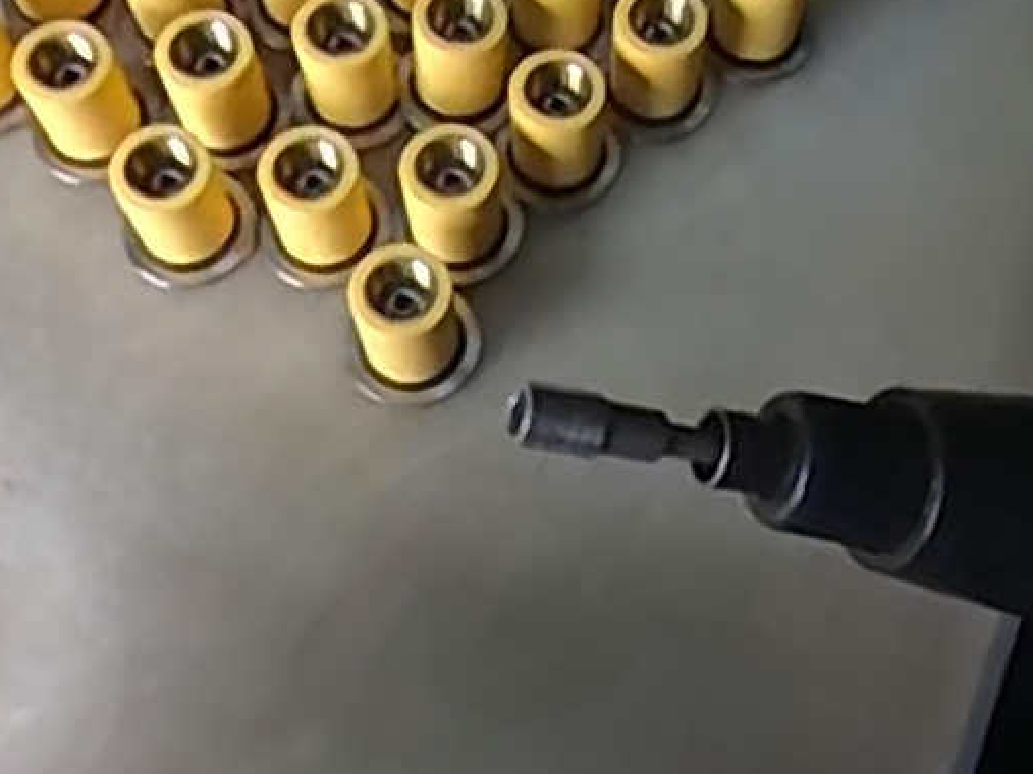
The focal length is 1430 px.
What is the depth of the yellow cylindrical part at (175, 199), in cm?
32.9
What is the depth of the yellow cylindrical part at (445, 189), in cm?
33.1
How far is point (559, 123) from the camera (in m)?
0.331
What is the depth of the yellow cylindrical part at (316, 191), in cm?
33.0
